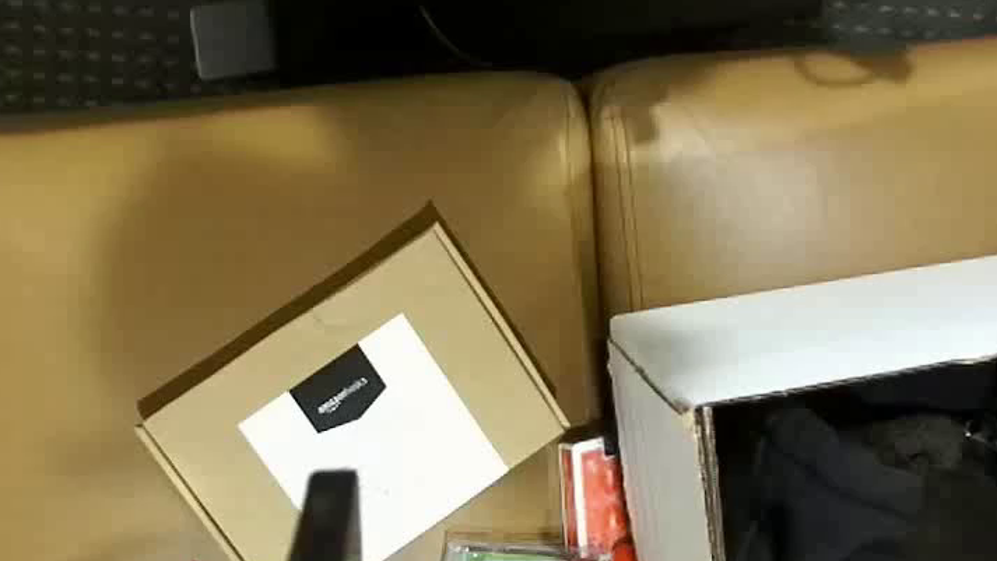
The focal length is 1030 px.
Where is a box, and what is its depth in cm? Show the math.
Pixel: (382, 382)
Edge pixels: (202, 520), (504, 319)
Apparent size = √((504 − 202)² + (520 − 319)²) = 363 px
True size ≈ 23.0 cm
Depth = focal length × true size ÷ apparent size = 1030 × 23.0 ÷ 363 = 65.3 cm
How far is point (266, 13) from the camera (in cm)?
106.4
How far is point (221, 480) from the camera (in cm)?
64.5
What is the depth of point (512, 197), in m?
0.708
